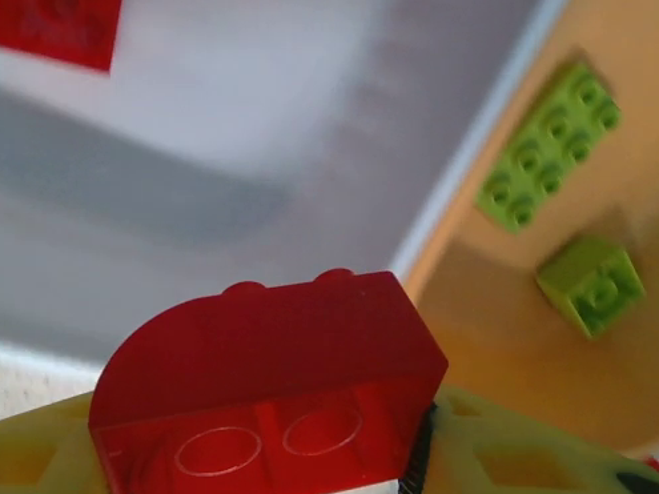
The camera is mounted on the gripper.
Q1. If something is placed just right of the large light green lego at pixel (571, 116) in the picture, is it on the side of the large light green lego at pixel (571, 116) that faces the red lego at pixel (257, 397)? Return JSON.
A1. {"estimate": "no"}

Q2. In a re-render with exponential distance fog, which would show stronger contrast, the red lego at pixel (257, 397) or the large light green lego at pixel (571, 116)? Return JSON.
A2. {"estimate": "the red lego"}

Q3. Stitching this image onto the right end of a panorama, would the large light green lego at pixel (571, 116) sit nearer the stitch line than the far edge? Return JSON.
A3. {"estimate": "no"}

